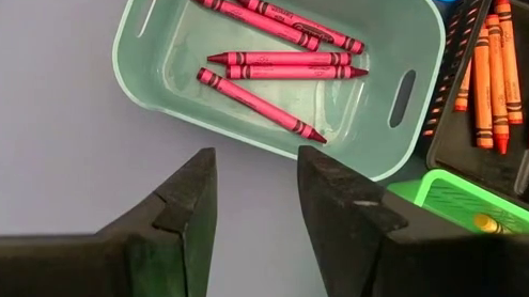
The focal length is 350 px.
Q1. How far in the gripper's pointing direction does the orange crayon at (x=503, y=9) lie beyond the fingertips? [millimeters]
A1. 141

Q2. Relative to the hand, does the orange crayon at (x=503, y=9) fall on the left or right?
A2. right

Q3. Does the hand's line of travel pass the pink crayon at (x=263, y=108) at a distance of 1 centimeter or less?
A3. no

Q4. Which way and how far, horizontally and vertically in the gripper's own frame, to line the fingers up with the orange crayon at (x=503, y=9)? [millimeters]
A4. 172 right / 38 up

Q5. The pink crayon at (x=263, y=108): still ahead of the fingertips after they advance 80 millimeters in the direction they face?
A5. yes

